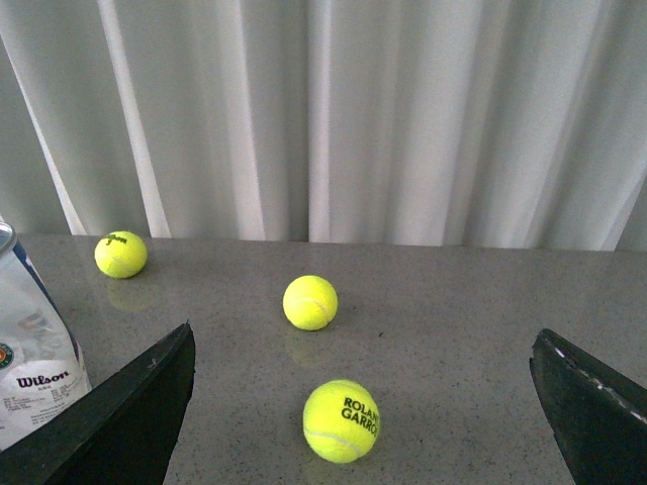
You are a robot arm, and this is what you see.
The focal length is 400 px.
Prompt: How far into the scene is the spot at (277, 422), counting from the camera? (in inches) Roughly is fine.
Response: 15 in.

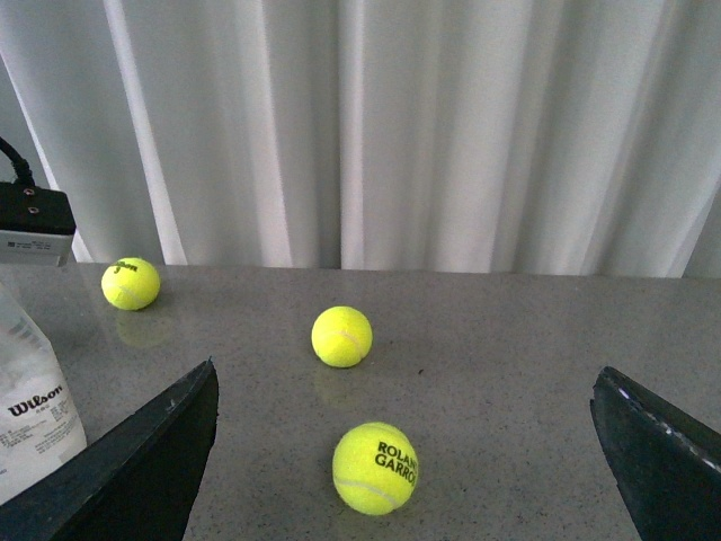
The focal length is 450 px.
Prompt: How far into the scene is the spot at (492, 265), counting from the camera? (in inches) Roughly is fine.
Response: 29 in.

